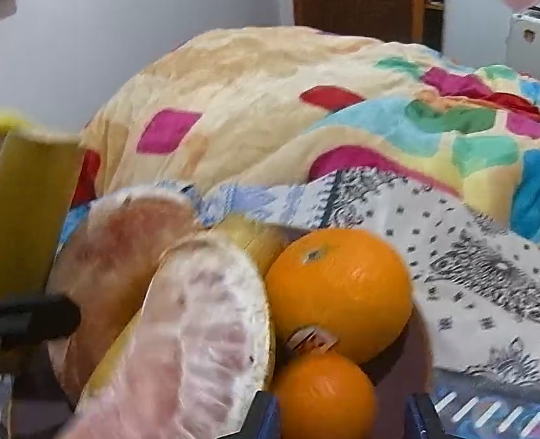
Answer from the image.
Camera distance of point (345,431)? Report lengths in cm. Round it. Approximately 11 cm.
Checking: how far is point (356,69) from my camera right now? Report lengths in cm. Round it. I'd estimate 67 cm.
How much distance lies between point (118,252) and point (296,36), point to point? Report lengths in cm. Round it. approx 81 cm
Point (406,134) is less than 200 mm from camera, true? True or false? false
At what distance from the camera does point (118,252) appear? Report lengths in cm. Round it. The depth is 16 cm.
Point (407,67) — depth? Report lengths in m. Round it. 0.71 m or so.
